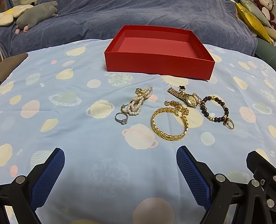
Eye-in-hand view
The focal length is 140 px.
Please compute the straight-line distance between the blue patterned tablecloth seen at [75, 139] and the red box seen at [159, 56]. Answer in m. 0.223
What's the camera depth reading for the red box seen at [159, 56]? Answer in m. 0.278
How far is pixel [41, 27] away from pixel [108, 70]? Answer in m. 0.920
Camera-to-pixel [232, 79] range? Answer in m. 0.307
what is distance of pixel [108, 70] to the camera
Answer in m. 0.308
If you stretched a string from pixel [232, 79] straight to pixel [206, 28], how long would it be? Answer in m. 0.734
